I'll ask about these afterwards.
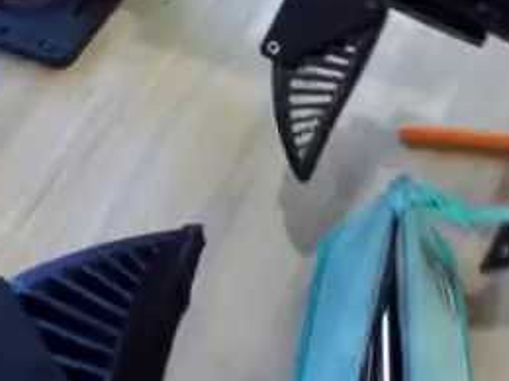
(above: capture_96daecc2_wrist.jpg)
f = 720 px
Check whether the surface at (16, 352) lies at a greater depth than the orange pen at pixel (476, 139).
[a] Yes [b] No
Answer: [b] No
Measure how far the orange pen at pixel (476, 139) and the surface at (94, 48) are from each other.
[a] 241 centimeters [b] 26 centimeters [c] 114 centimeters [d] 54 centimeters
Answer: [b] 26 centimeters
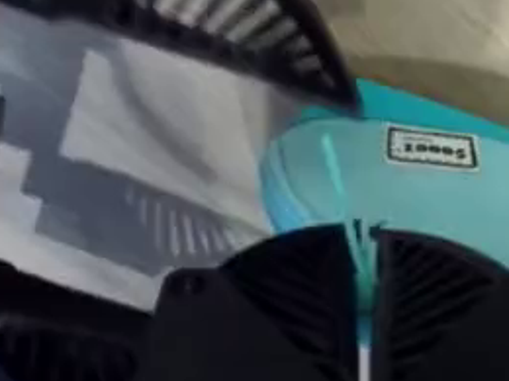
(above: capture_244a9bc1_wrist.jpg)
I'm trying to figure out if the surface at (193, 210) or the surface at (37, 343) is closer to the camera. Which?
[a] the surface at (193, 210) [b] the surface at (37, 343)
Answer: [b] the surface at (37, 343)
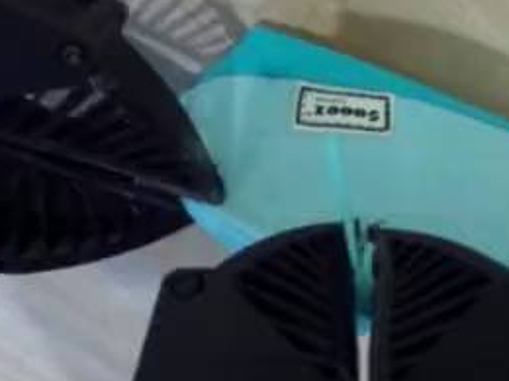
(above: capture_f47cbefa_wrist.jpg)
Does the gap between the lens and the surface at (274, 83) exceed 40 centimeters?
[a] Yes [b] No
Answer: [b] No
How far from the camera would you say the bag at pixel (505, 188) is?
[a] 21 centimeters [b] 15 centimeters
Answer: [a] 21 centimeters
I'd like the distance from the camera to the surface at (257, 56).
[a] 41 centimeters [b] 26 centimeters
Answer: [b] 26 centimeters
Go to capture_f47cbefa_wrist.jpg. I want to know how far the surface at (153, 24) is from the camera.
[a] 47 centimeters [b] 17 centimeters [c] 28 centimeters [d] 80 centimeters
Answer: [c] 28 centimeters
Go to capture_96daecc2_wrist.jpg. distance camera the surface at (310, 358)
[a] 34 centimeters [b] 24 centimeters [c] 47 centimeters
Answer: [a] 34 centimeters
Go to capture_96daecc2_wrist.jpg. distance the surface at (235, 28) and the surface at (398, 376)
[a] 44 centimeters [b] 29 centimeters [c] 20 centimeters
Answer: [b] 29 centimeters
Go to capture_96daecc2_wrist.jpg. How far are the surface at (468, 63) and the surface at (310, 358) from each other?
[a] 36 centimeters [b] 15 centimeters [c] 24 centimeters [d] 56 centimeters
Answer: [c] 24 centimeters
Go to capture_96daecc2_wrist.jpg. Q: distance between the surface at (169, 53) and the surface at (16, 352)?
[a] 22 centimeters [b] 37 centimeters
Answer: [b] 37 centimeters
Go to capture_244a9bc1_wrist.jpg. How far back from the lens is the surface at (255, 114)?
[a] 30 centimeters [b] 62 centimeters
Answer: [a] 30 centimeters
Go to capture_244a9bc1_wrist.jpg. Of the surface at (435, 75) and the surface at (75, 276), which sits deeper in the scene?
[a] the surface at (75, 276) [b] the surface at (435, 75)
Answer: [a] the surface at (75, 276)
